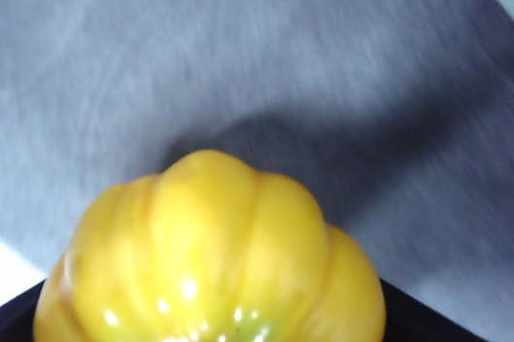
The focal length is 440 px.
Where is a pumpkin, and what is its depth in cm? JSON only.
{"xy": [212, 280], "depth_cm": 8.1}
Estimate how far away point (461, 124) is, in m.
0.119
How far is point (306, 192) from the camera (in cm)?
9.7
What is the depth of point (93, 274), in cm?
8.6
